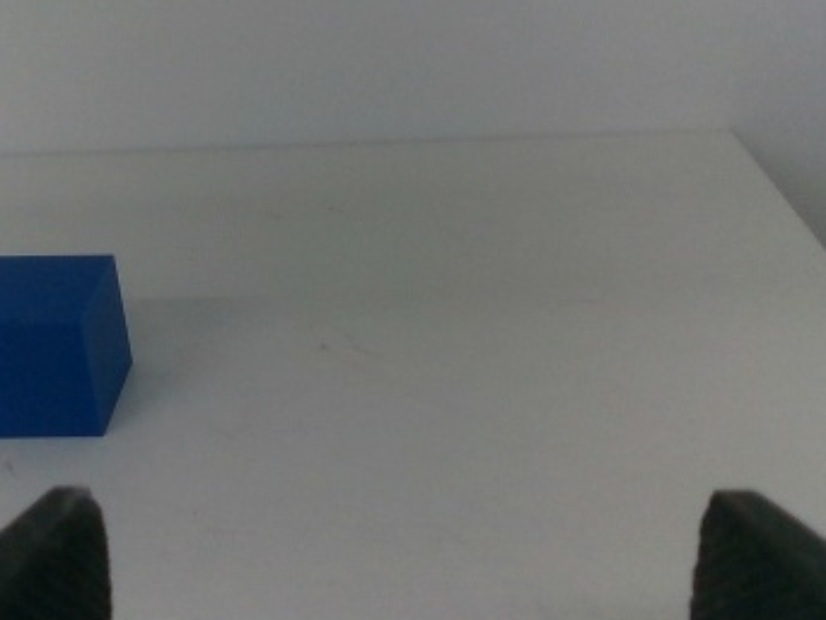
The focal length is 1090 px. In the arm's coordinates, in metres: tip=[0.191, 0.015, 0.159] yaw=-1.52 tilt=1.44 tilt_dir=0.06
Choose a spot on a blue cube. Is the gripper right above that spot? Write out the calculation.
Blue cube: pixel (37, 346)
Where the gripper would land: below the image
Gap right in the image ~ -0.121 m
Gap up in the image ~ 0.242 m
Image right, in the arm's axes = (cos(yaw), sin(yaw)) = (cos(-1.52), sin(-1.52)) = (0.051, -0.999)
Image up, in the arm's axes = (-sin(yaw), cos(yaw)) = (0.999, 0.051)
Move = gap right * image right + gap up * image up = -0.121 * (0.051, -0.999) + 0.242 * (0.999, 0.051) = (0.236, 0.133) m
Goal = tip + move = (0.191, 0.015) + (0.236, 0.133) = (0.427, 0.148) m
Distance to move = sqrt(0.236**2 + 0.133**2) = 0.271 m
Lined up (within 0.02 m)? 0.271 >= 0.02, so no
